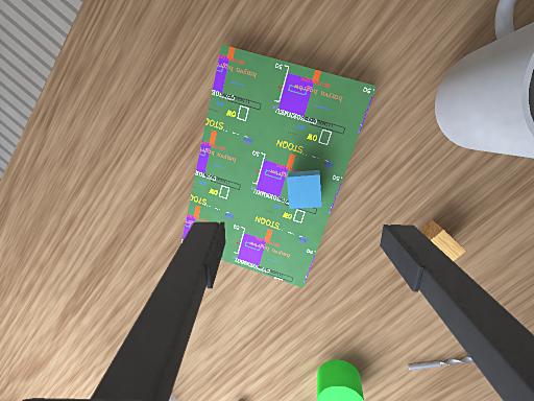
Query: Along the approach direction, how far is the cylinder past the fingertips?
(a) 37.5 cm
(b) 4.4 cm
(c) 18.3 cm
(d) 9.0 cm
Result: d
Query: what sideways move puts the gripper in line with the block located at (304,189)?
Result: right 1.3 cm
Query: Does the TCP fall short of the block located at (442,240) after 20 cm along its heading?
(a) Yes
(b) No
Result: b
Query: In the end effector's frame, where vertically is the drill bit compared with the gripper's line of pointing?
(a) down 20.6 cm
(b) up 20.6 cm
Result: a
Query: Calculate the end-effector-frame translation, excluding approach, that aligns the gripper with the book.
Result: left 1.9 cm, up 1.6 cm
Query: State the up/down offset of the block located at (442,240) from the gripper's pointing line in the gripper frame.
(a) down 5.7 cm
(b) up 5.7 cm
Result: a
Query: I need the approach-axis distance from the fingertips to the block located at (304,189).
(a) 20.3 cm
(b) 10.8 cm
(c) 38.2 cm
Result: b
